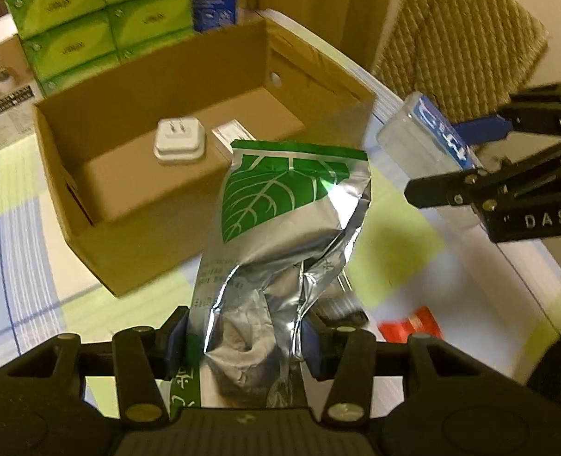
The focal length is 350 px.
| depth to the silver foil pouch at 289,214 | 139 millimetres. |
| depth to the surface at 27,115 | 411 millimetres. |
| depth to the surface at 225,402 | 119 millimetres. |
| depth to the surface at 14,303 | 307 millimetres. |
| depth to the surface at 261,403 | 121 millimetres. |
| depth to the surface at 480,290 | 377 millimetres. |
